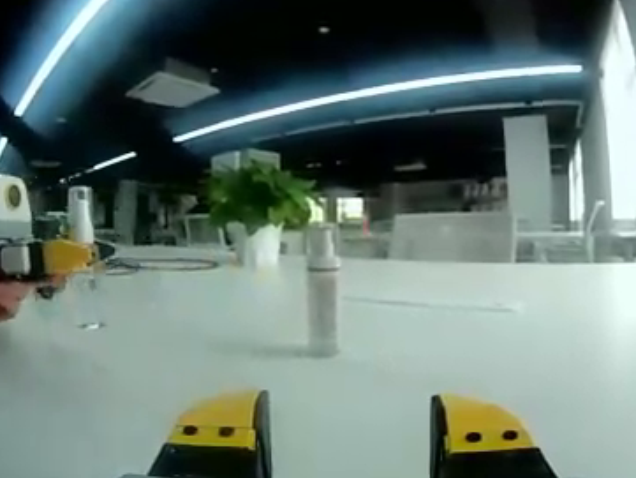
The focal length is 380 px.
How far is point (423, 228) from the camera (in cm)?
131.6
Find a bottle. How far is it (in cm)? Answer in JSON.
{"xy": [323, 263], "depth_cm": 33.1}
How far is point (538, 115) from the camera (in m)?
5.029
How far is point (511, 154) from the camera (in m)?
5.205
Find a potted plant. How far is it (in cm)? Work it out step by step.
Location: (258, 201)
Endpoints: (210, 215), (309, 215)
Size in pixels = 309 - 210 = 99 px
Real size ~ 29.0 cm
Depth = focal length * real size / size in pixels = 380 * 29.0 / 99 = 111.3 cm
